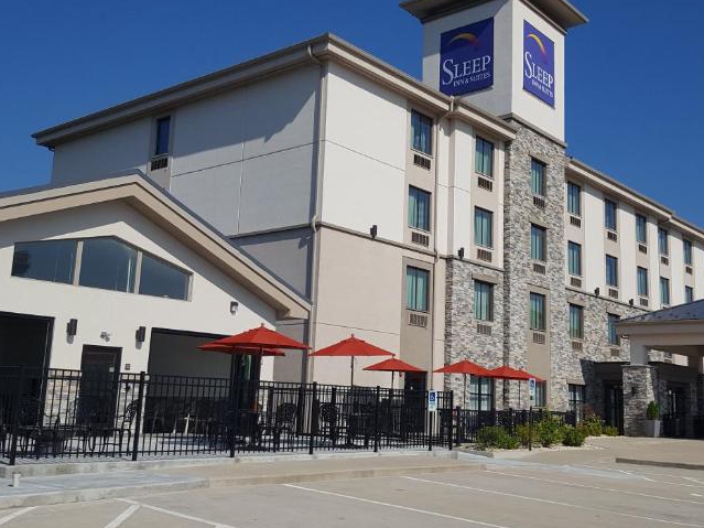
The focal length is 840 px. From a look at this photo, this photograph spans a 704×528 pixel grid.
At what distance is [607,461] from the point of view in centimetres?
2153

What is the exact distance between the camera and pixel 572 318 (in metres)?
38.0

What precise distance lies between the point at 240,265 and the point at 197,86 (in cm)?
1027

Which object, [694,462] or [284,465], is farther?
[694,462]

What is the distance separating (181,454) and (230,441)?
0.92 metres

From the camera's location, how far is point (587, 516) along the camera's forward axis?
11.6 meters

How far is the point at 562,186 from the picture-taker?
3689 centimetres

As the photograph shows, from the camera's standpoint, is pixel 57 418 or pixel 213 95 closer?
pixel 57 418

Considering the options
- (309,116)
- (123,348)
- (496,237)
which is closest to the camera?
(123,348)

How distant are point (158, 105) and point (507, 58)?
14.0 m

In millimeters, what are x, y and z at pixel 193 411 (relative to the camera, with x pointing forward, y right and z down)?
(20217, -3731, 3488)

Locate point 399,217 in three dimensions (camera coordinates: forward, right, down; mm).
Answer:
(28948, 1646, -1602)

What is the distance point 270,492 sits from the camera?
12576 mm

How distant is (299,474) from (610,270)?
31.7 m

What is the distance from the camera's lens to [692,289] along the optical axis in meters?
50.5

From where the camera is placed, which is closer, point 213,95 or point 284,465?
point 284,465

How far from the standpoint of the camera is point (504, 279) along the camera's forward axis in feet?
108

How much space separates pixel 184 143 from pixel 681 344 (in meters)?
20.8

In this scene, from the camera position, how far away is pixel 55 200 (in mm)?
19193

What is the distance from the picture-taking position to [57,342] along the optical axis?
64.6 ft

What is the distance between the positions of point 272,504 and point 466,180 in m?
22.0

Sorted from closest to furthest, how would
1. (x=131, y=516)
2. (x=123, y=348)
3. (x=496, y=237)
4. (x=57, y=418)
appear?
1. (x=131, y=516)
2. (x=57, y=418)
3. (x=123, y=348)
4. (x=496, y=237)

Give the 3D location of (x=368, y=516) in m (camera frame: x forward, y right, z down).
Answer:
(10.80, 0.22, 3.24)
